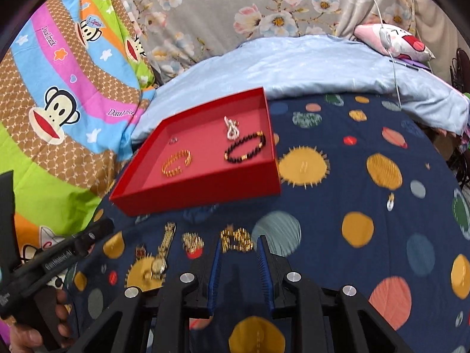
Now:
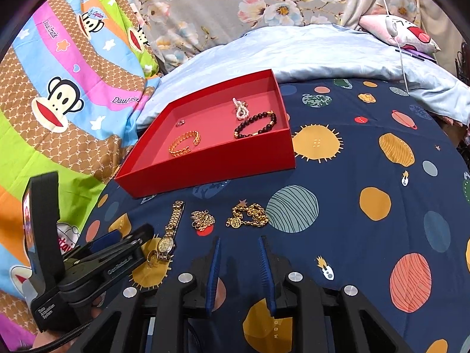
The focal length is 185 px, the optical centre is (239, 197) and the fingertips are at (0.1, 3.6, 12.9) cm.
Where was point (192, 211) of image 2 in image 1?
[183, 233]
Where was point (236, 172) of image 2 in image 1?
[225, 196]
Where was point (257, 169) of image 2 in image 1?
[244, 194]
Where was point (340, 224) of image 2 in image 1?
[321, 250]
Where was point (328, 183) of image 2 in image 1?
[311, 209]
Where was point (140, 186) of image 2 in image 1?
[134, 205]
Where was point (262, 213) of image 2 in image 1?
[247, 238]
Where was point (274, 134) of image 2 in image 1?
[259, 164]
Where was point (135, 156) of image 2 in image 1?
[129, 174]
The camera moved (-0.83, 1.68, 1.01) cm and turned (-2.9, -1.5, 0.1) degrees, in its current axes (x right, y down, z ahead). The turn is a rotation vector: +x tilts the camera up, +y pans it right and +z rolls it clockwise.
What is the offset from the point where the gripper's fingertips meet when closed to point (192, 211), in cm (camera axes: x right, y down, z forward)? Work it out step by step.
In image 1: (183, 233)
Lens distortion: too large to triangulate
Estimated depth ≈ 20.6 cm
Right of the camera = (x − centre x) × depth ÷ focal length = (192 − 239) × 20.6 ÷ 185 = -5.2 cm
Down from the camera = (y − centre y) × depth ÷ focal length = (211 − 197) × 20.6 ÷ 185 = 1.6 cm
Offset = (right, down, depth) − fingertips = (-5.2, 1.6, 20.6) − (0.1, 3.6, 12.9) = (-5.3, -2.0, 7.7) cm
Between the fingers? no
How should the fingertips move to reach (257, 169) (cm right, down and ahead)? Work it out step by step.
In image 1: (244, 194)
Lens distortion: small
With the camera's turn undone = (244, 194) rotated by (2.9, 1.5, -0.1) degrees = (249, 185)
Parallax in y = 185 − 169 = 16 px
Pixels from centre = 185 − 197 = -12 px
Depth = (focal length × move down − pixels from centre × move ahead) ÷ parallax = (185 × 1.68 − (-12) × 1.01) ÷ 16 = (310.8 − (-12.12)) ÷ 16 = 322.92 ÷ 16 = 20.2 cm
Right of the camera = (x − centre x) × depth ÷ focal length = (257 − 239) × 20.2 ÷ 185 = 2.0 cm
Down from the camera = (y − centre y) × depth ÷ focal length = (169 − 197) × 20.2 ÷ 185 = -3.1 cm
Offset = (right, down, depth) − fingertips = (2.0, -3.1, 20.2) − (0.1, 3.6, 12.9) = (1.9, -6.7, 7.3) cm
Between the fingers? no
